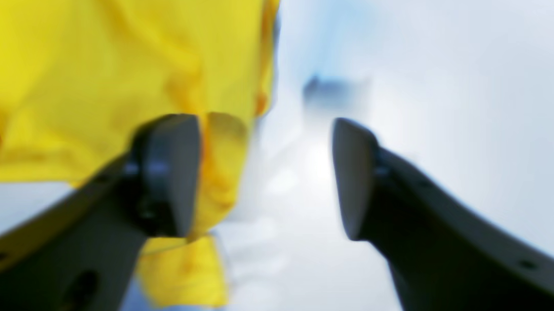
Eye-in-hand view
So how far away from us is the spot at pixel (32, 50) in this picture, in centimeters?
15.9 cm.
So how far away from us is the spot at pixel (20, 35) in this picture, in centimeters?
15.8 cm.
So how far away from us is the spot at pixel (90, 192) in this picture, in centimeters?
6.9 cm.
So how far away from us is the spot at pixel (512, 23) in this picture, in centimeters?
15.3 cm.
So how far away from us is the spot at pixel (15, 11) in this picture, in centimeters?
15.4 cm.
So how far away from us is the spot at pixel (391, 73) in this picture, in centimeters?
16.5 cm.
